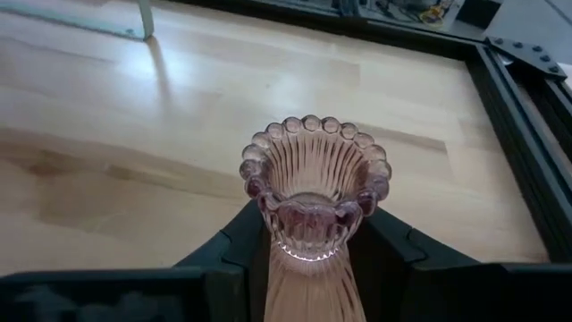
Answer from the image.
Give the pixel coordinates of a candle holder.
(315, 191)

